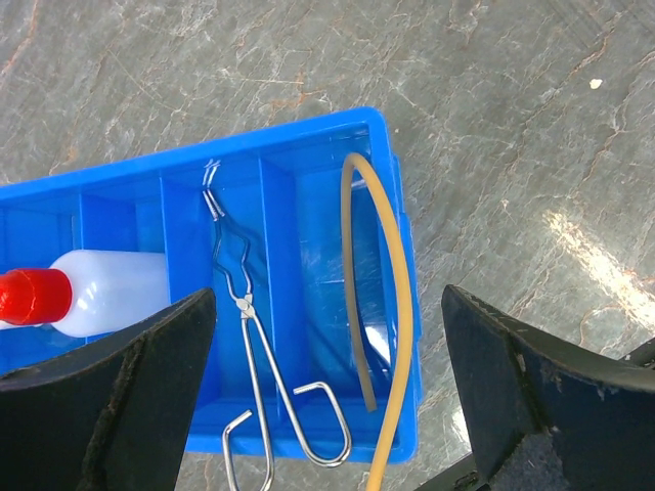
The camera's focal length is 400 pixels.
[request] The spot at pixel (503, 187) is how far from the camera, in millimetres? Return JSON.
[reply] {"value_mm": 284}
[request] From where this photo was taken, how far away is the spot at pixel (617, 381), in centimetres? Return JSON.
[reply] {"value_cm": 6.4}
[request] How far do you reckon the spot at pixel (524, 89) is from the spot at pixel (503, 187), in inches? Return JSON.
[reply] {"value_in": 2.8}
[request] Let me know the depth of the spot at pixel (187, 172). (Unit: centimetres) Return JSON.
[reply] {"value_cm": 28.6}
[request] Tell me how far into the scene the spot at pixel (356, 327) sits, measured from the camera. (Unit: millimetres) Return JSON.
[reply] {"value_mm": 297}
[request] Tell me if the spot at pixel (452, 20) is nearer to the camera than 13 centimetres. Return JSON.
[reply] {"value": false}
